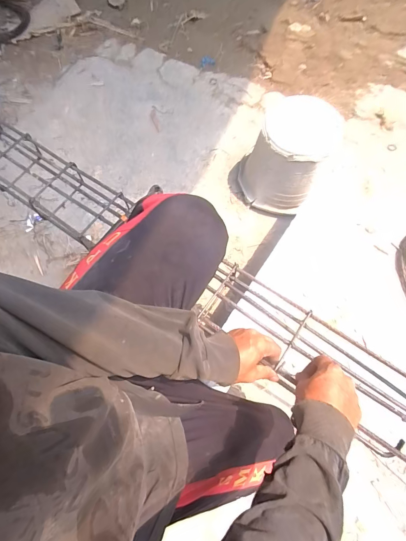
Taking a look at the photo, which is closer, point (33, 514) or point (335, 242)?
point (33, 514)

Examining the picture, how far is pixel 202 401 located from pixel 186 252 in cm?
27.2

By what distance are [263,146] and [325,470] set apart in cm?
75.3

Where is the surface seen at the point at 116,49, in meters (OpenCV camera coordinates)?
(-0.362, -0.917, 1.285)

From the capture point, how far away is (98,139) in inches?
42.14

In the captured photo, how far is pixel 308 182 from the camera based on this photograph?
85.8 centimetres

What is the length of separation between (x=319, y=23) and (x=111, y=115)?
1.060 m

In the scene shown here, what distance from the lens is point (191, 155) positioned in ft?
3.451

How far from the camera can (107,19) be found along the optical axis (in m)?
1.391

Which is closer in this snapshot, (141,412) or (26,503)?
(26,503)

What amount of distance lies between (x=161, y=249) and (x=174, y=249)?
0.053 feet

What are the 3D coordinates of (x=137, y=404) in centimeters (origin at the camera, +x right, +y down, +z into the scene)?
(-10.2, 21.1, 45.6)

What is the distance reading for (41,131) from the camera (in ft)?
3.565

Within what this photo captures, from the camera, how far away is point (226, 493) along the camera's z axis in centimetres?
48.0

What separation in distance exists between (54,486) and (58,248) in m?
0.805

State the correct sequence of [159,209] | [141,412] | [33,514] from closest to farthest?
1. [33,514]
2. [159,209]
3. [141,412]

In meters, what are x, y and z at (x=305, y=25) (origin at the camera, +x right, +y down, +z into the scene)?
(0.448, -1.071, 1.362)

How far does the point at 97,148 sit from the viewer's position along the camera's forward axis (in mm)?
1057

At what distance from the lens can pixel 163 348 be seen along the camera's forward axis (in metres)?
0.386

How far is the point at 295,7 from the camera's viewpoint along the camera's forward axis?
1436mm

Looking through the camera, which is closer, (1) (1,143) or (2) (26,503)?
(2) (26,503)

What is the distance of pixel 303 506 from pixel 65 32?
1.779 metres

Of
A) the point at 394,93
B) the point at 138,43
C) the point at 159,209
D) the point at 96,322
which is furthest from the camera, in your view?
the point at 138,43
